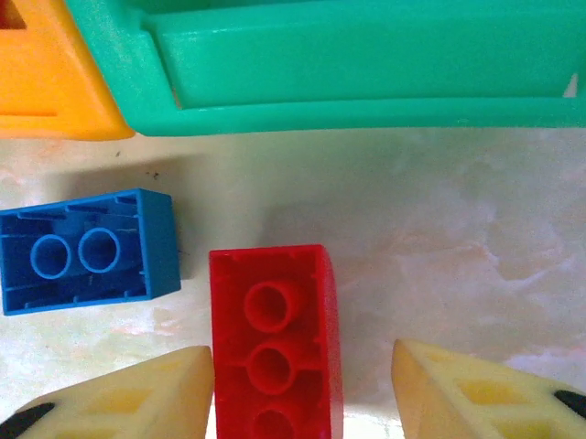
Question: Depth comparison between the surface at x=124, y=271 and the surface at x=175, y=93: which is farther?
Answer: the surface at x=124, y=271

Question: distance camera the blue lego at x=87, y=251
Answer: 10.4 centimetres

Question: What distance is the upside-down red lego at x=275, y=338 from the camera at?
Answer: 9.4 centimetres

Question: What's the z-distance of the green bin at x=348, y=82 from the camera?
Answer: 8.0 centimetres

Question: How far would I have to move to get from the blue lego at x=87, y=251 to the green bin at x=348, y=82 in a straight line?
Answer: 8.7 centimetres

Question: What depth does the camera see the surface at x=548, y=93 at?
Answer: 7.7 centimetres

